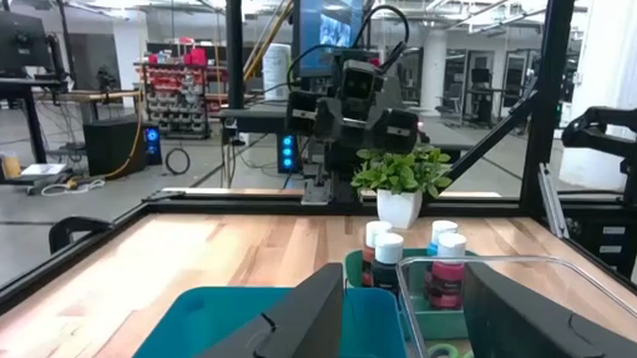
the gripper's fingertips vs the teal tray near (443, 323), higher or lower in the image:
higher
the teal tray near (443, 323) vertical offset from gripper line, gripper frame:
down 7 inches
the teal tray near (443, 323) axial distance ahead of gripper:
9 inches
